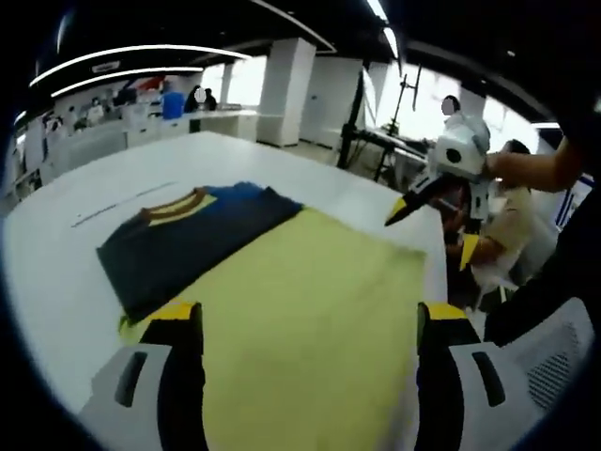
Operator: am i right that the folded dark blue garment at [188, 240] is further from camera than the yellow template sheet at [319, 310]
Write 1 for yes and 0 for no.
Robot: 1
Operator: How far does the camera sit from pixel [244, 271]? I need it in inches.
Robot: 8.6 inches
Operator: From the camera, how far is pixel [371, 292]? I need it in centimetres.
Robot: 22.4 centimetres
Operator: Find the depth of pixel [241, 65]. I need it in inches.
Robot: 162.5 inches
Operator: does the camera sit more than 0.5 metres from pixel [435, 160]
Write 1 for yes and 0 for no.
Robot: 0
